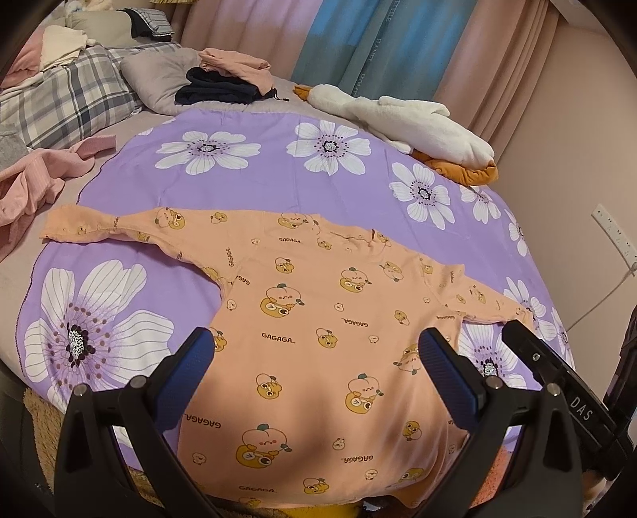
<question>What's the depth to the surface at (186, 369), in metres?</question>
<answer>0.079 meters from the camera.</answer>
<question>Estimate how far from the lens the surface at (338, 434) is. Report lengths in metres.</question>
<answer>I'd estimate 0.184 meters.</answer>
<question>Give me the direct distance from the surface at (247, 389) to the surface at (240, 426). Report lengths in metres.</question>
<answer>Estimated: 0.036 meters.</answer>
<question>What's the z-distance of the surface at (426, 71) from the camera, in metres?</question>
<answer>It's 1.014 meters away.</answer>
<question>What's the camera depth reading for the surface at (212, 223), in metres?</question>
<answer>It's about 0.323 meters away.</answer>
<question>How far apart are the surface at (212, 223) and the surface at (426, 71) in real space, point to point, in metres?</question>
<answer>approx 1.487 meters</answer>
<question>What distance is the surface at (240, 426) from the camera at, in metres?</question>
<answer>It's about 0.165 meters away.</answer>
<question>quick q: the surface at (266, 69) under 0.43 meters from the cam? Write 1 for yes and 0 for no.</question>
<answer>0</answer>
